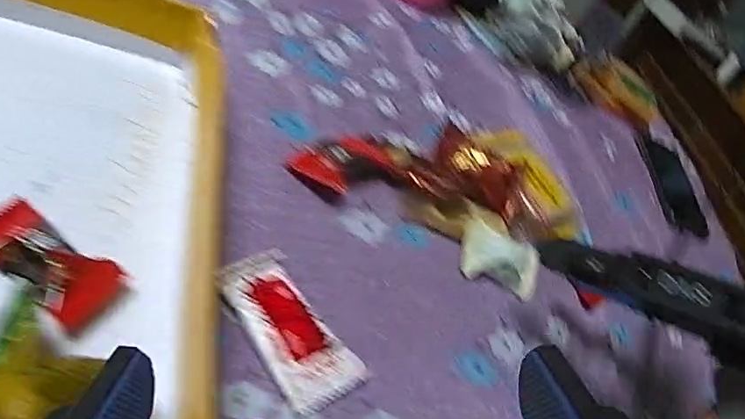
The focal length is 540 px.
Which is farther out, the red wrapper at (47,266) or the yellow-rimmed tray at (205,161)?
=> the yellow-rimmed tray
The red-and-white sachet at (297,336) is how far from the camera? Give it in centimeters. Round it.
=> about 22 centimeters
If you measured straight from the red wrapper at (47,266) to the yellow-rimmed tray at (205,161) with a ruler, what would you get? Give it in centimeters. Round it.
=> about 8 centimeters
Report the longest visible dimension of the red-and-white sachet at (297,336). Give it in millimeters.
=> about 75 millimeters
